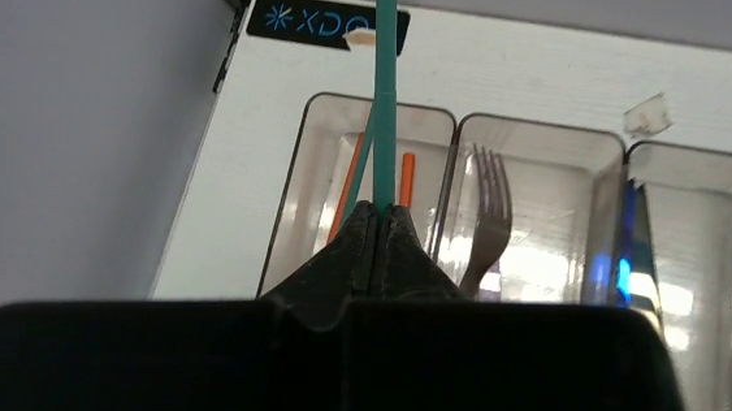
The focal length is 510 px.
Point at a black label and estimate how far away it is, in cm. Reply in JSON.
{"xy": [328, 22], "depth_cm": 34.1}
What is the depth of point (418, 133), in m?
0.291
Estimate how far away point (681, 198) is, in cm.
27.8
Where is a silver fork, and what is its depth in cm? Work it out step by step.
Location: (488, 212)
Edges: (483, 280), (495, 154)
Apparent size = sqrt((495 - 483)^2 + (280 - 154)^2) = 127 px
Physical size: about 7.1 cm
Distance = focal length * physical size / apparent size = 510 * 7.1 / 127 = 28.5 cm
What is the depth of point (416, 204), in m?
0.299
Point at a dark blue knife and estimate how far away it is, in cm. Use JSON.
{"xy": [629, 233], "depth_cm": 27.4}
